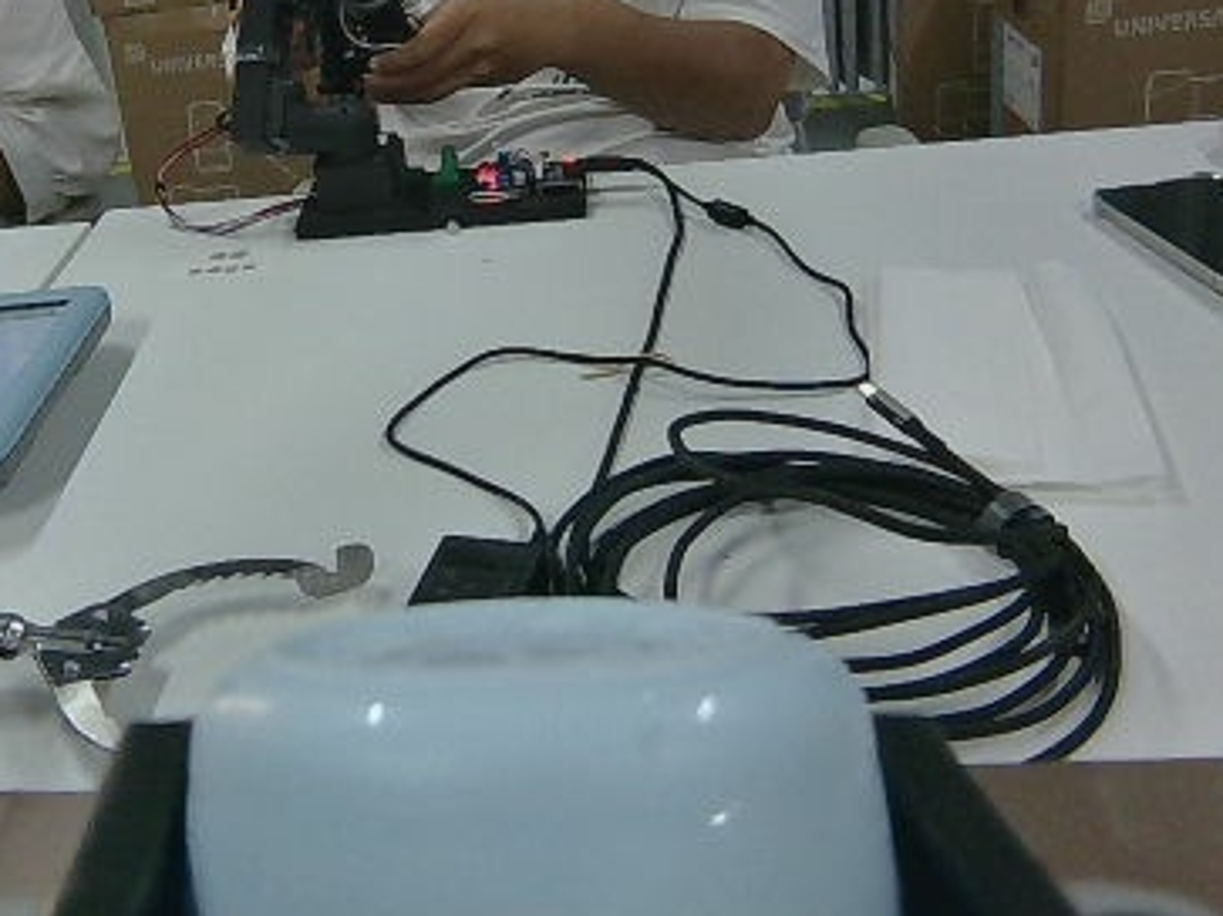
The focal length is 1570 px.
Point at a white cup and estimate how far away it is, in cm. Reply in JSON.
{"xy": [493, 816], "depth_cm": 10.6}
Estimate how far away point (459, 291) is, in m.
0.95
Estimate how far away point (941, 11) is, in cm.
289.4
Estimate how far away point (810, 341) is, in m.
0.84
